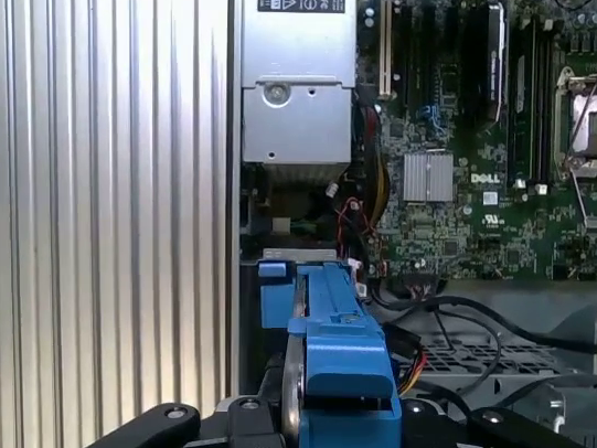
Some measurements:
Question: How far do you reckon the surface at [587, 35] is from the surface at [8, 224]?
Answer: 57 cm

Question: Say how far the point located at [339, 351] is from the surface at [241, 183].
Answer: 17 cm

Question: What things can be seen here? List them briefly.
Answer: Blue part, black gripper, green circuit board, heatsink, cables, metal box, ridged metal surface

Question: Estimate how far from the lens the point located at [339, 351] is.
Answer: 10 cm

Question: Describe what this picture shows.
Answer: A robot gripper holds a blue and metal part over an opened Dell computer, with a ridged silver metal surface to the left.

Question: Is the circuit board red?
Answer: No, the circuit board is green.

